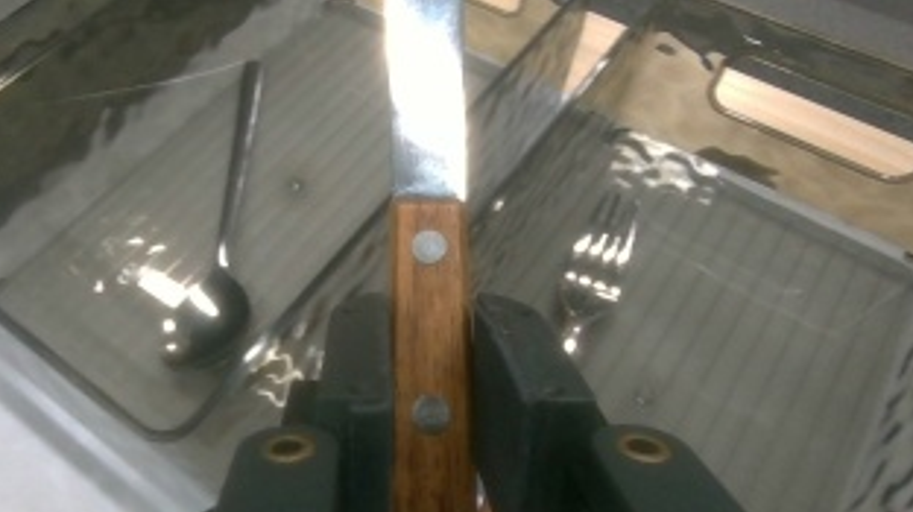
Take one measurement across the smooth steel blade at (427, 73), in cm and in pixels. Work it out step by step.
Actual size ≈ 1.1 cm
Edge pixels: (389, 75), (459, 73)
Size in pixels = sqrt((459 - 389)^2 + (75 - 73)^2) = 70 px
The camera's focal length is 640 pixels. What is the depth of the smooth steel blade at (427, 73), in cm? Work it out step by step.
Distance = focal length * actual size / size in pixels = 640 * 1.1 / 70 = 10.1 cm
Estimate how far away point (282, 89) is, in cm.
33.6
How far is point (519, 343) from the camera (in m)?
0.081
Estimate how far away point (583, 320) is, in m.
0.265
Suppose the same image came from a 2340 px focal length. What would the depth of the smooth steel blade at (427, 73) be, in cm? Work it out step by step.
Distance = focal length * actual size / size in pixels = 2340 * 1.1 / 70 = 36.8 cm
